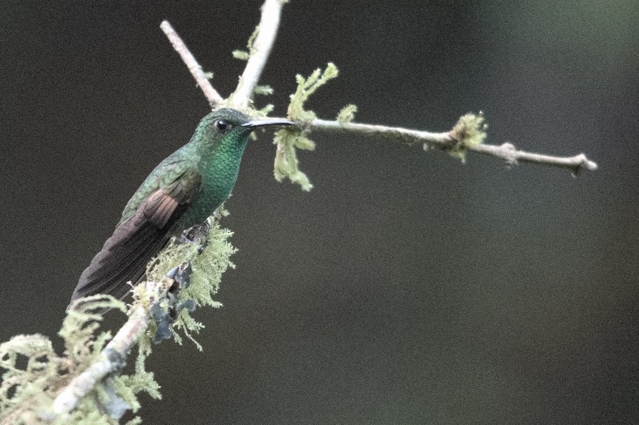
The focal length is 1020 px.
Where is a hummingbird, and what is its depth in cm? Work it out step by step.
Location: (171, 200)
Endpoints: (67, 307), (248, 117)
Span in pixels = √((248 − 67)² + (307 − 117)²) = 262 px
Actual span ≈ 9.7 cm
Depth = focal length × actual span / span in pixels = 1020 × 9.7 / 262 = 37.8 cm
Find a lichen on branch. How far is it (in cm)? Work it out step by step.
Location: (300, 131)
Endpoints: (281, 180), (329, 63)
Span in pixels = √((329 − 281)² + (180 − 63)²) = 126 px
Actual span ≈ 4.6 cm
Depth = focal length × actual span / span in pixels = 1020 × 4.6 / 126 = 37.2 cm
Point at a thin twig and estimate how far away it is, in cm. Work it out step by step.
Location: (449, 142)
Endpoints: (311, 122), (595, 165)
Span in pixels = √((595 − 311)² + (165 − 122)²) = 287 px
Actual span ≈ 9.0 cm
Depth = focal length × actual span / span in pixels = 1020 × 9.0 / 287 = 32.0 cm
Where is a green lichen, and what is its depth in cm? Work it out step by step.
Location: (198, 275)
Endpoints: (149, 348), (222, 206)
Span in pixels = √((222 − 149)² + (348 − 206)²) = 160 px
Actual span ≈ 5.8 cm
Depth = focal length × actual span / span in pixels = 1020 × 5.8 / 160 = 37.0 cm
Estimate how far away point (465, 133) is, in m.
0.32
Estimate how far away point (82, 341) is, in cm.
27.3
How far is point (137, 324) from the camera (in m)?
0.30
